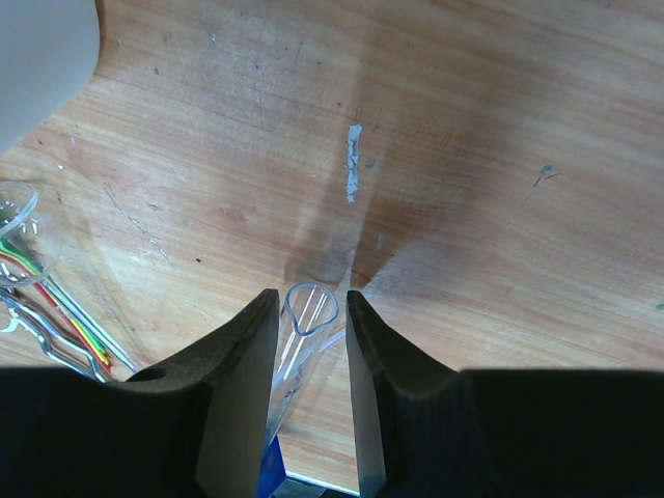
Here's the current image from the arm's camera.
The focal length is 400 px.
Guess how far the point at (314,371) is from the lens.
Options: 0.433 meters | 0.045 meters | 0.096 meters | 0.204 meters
0.204 meters
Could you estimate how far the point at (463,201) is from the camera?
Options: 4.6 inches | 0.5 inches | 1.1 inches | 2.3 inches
4.6 inches
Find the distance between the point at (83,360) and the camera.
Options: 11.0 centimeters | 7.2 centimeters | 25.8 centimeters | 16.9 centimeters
25.8 centimeters
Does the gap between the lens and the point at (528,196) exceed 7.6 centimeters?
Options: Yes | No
Yes
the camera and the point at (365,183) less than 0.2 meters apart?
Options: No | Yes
Yes
